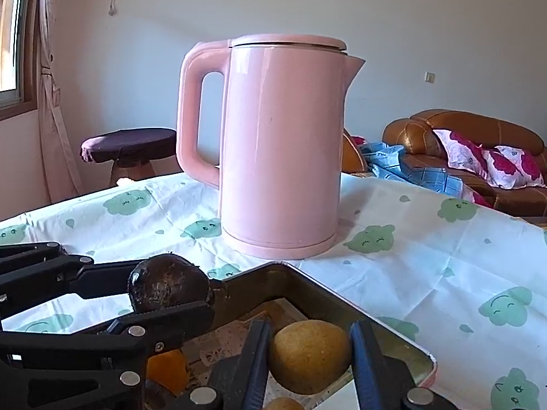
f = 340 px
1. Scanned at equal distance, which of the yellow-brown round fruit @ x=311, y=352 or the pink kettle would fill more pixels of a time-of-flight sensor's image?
the pink kettle
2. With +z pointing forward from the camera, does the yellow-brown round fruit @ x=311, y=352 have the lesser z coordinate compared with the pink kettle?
yes
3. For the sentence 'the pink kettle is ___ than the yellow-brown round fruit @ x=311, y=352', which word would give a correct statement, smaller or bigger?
bigger
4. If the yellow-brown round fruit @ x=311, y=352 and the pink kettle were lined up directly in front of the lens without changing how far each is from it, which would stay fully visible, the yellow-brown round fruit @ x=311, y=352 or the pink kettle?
the yellow-brown round fruit
